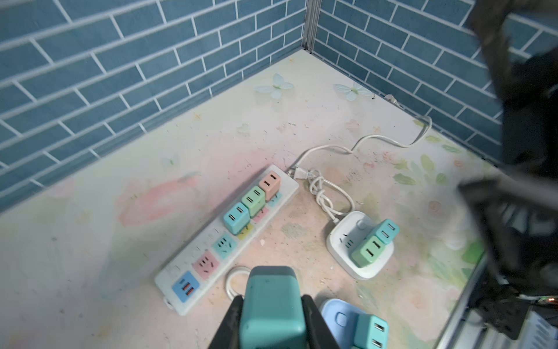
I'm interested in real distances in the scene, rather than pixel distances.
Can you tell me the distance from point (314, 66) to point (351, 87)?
0.472 ft

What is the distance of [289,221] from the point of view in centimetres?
40.4

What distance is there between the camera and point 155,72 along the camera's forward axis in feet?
1.523

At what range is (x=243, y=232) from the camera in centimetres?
36.0

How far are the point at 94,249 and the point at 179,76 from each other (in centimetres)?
41.5

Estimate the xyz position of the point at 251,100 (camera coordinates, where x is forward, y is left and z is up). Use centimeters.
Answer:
(56.5, 6.2, 23.3)

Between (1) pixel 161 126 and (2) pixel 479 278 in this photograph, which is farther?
(1) pixel 161 126

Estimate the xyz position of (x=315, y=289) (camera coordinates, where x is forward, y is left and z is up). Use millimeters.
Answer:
(348, -77, -170)

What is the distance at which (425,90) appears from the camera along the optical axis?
56.4cm

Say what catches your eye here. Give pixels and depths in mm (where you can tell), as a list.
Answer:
- white square power strip (341, 242): 358 mm
- long white power strip (208, 259): 336 mm
- teal plug (271, 290)

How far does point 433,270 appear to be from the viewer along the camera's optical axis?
14.60 inches

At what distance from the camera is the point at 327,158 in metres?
0.481

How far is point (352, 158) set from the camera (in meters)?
0.485

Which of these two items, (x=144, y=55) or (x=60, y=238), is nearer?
(x=60, y=238)

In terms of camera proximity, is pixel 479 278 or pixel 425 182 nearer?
pixel 479 278

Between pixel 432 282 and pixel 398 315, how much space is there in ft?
0.313

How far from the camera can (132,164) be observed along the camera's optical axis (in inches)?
17.96

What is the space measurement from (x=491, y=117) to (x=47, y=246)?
102.4cm
